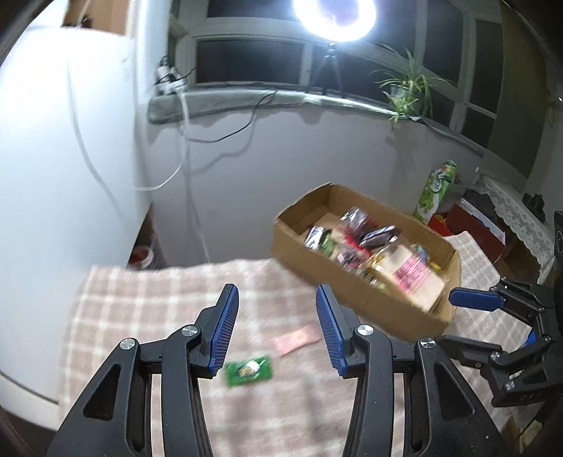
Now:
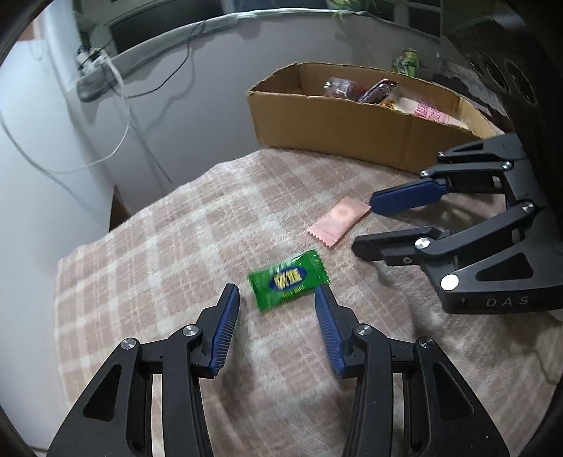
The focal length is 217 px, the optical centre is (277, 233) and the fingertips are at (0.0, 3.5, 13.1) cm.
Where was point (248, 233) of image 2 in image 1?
[238, 326]
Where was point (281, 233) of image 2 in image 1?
[257, 335]
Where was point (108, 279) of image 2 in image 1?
[134, 308]
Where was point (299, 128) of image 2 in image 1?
[300, 263]
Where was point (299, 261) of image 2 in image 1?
[258, 360]
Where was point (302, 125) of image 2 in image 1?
[303, 262]
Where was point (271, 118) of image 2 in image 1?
[284, 248]
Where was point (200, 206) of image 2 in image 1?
[214, 292]
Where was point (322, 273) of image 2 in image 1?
[269, 368]
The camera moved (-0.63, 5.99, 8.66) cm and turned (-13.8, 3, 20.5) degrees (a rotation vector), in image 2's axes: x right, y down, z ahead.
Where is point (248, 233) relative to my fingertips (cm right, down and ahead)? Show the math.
In image 1: (238, 326)
Lens distortion: too large to triangulate
Estimated depth ~ 15.5 cm
Right of the camera = (x - centre x) * depth / focal length = (248 - 277) * 15.5 / 217 = -2.1 cm
Down from the camera = (y - centre y) * depth / focal length = (233 - 233) * 15.5 / 217 = 0.0 cm
Offset = (right, down, depth) - fingertips = (-2.1, 0.0, 15.5) - (0.0, 3.5, 13.1) = (-2.1, -3.5, 2.4) cm
If I closed now, would that point be between the fingertips? no
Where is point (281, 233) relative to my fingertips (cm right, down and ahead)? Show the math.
In image 1: (257, 335)
Lens distortion: too large to triangulate
Estimated depth ~ 15.1 cm
Right of the camera = (x - centre x) * depth / focal length = (281 - 277) * 15.1 / 217 = 0.3 cm
Down from the camera = (y - centre y) * depth / focal length = (233 - 233) * 15.1 / 217 = 0.0 cm
Offset = (right, down, depth) - fingertips = (0.3, 0.0, 15.1) - (0.0, 3.5, 13.1) = (0.3, -3.5, 2.0) cm
If I closed now, would that point be between the fingertips? no
